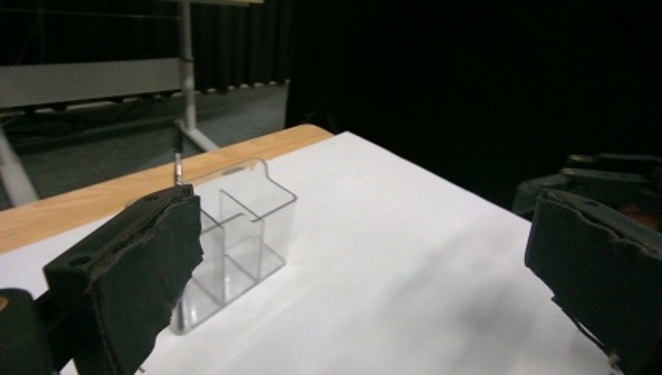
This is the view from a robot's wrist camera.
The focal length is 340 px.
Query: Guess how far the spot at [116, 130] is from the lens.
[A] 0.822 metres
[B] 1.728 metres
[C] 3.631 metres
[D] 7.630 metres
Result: B
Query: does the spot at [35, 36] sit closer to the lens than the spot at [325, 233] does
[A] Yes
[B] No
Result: B
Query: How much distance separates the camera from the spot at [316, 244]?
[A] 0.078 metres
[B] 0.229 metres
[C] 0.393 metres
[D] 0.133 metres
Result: C
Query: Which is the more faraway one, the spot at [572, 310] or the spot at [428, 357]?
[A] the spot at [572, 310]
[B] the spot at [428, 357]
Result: B
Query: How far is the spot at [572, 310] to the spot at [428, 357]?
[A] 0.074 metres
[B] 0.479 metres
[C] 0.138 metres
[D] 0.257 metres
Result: D
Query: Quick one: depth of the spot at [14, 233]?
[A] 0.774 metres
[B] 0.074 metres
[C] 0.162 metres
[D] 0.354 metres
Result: D
